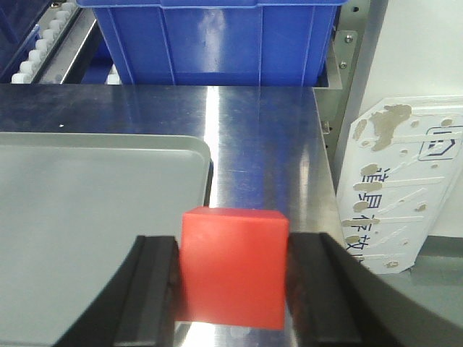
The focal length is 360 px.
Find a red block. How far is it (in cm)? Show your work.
Pixel: (230, 277)
Endpoints: (179, 264), (286, 270)
Apparent size = sqrt((286 - 179)^2 + (270 - 264)^2) = 107 px
True size ≈ 3.2 cm
Distance from the camera = focal length * true size / apparent size = 360 * 3.2 / 107 = 10.8 cm
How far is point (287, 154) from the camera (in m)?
0.44
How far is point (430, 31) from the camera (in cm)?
71.3
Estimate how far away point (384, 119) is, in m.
0.82
